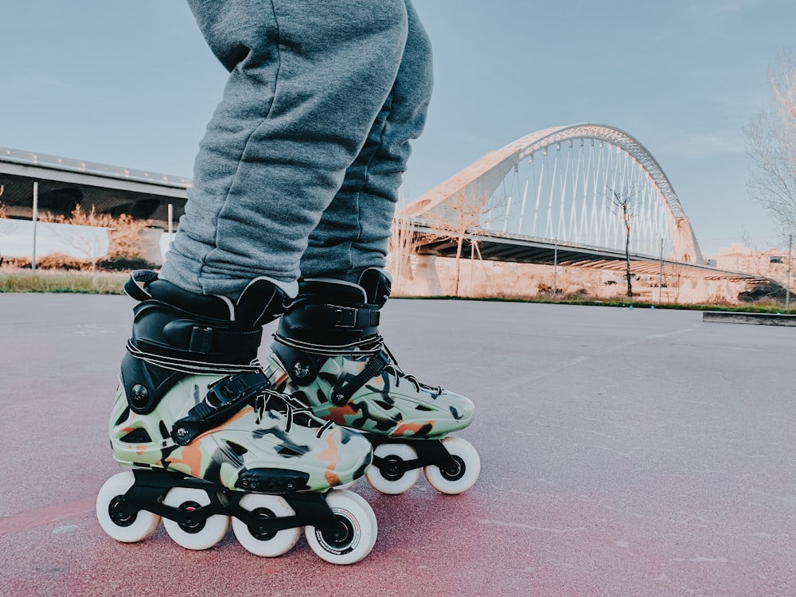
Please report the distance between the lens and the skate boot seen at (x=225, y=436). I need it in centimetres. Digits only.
76.6
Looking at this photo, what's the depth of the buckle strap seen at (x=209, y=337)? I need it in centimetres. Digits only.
80.0
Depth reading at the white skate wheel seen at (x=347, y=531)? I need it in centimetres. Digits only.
71.9
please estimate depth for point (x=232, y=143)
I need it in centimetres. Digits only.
80.4
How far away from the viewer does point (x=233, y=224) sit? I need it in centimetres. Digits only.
80.6
